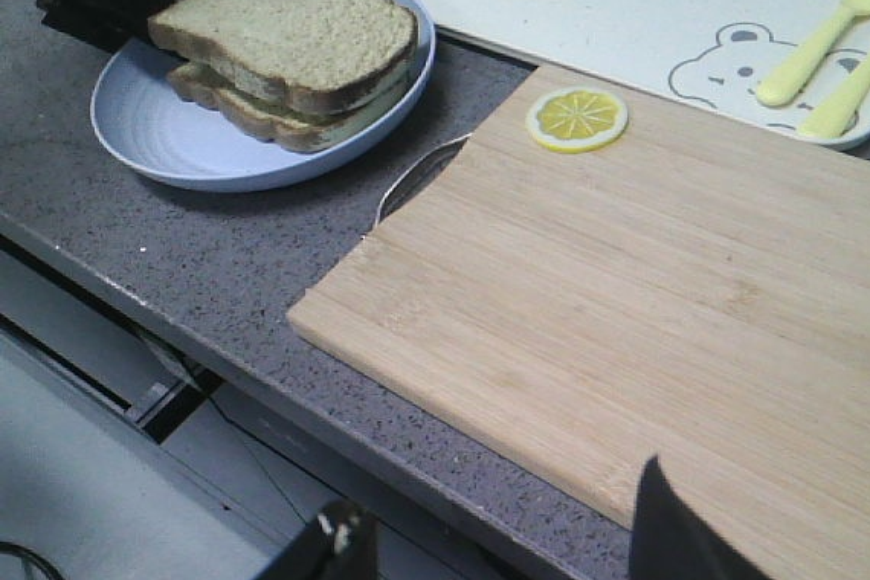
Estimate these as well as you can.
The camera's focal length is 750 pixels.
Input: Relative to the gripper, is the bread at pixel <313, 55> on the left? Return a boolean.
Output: true
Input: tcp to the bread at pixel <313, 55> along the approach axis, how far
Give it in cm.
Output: 38 centimeters
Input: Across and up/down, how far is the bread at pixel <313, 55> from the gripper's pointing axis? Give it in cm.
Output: left by 11 centimeters, up by 7 centimeters
